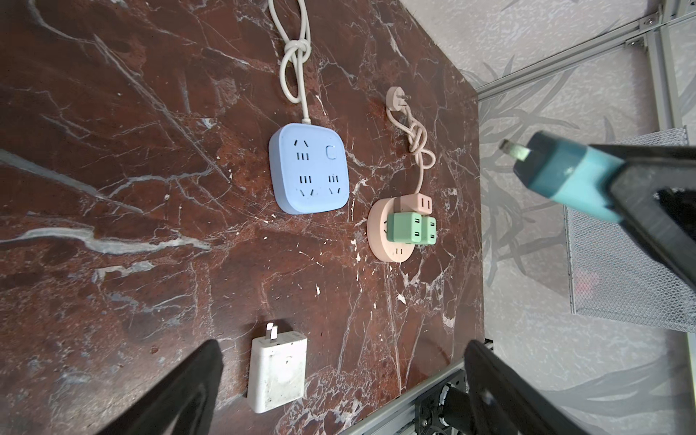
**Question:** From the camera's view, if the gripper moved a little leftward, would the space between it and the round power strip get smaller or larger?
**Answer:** larger

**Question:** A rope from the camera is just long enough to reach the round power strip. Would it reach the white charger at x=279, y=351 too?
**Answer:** yes

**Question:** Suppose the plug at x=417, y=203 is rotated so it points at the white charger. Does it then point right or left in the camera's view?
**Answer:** left

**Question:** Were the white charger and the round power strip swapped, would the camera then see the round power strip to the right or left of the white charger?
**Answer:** left

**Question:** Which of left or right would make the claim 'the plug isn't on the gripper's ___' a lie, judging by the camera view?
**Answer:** right

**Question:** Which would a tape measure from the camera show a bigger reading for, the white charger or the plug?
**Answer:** the plug

